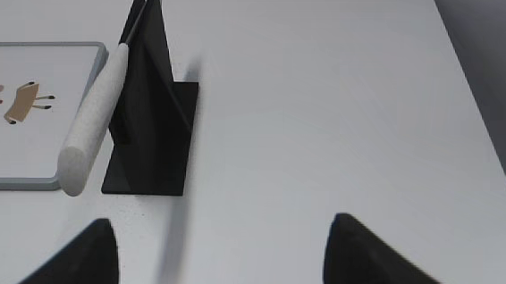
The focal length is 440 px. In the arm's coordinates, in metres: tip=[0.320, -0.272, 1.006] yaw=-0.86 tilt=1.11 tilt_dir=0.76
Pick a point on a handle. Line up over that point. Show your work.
Handle: at (96, 115)
Where the gripper would land: below the picture
Gap right in the picture ≈ -0.086 m
Gap up in the picture ≈ 0.142 m
Picture right, in the arm's axes = (cos(yaw), sin(yaw)) = (cos(-0.86), sin(-0.86)) = (0.652, -0.758)
Picture up, in the arm's axes = (-sin(yaw), cos(yaw)) = (0.758, 0.652)
Move = gap right · picture right + gap up · picture up = -0.086 · (0.652, -0.758) + 0.142 · (0.758, 0.652) = (0.052, 0.158) m
Goal = tip + move = (0.320, -0.272) + (0.052, 0.158) = (0.372, -0.114) m
Length of the move = √(0.052² + 0.158²) = 0.166 m
Lined up to begin with (within 0.02 m)? 0.166 ≥ 0.02, so no
